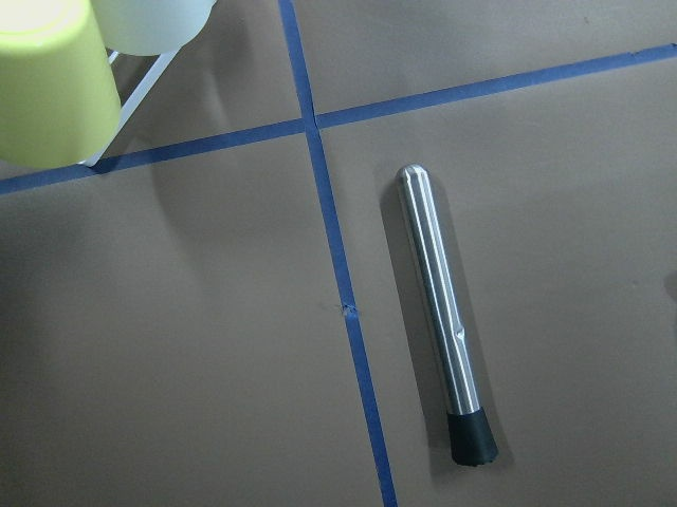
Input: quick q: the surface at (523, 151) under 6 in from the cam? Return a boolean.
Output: False
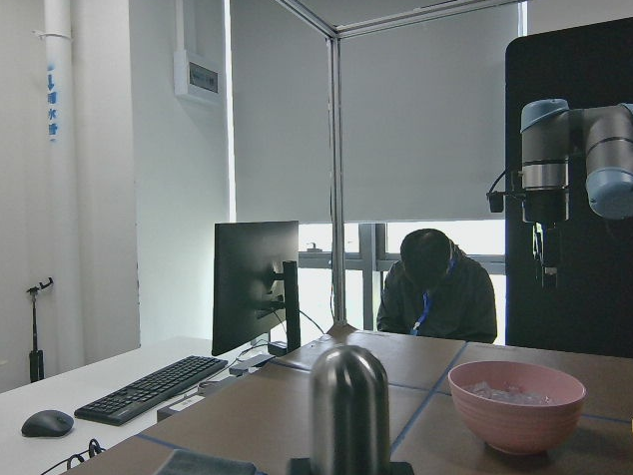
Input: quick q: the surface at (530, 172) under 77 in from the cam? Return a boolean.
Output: True
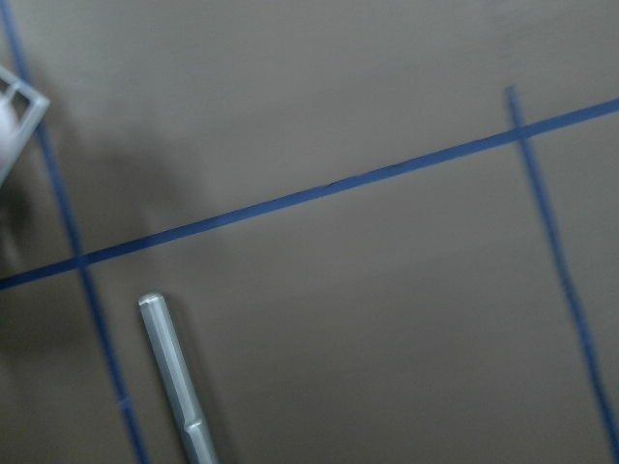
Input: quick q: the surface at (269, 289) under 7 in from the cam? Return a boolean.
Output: False
